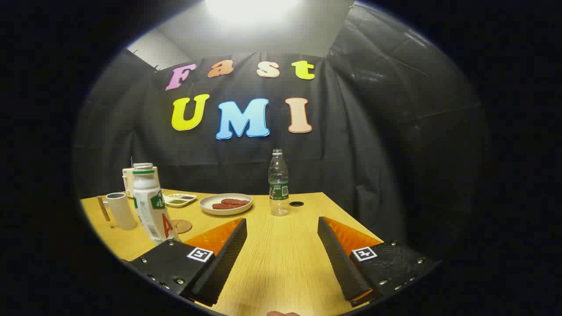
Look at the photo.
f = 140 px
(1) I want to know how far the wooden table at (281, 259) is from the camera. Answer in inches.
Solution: 7.7 inches
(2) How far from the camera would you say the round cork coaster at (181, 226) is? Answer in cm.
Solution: 26.5 centimeters
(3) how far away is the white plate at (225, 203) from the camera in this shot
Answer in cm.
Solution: 47.0 centimeters
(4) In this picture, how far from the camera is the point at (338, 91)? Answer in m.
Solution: 0.832 meters
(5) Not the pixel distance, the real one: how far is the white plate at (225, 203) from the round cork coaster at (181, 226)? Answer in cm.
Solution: 21.3 centimeters
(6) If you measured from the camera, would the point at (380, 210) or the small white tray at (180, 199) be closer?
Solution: the small white tray at (180, 199)
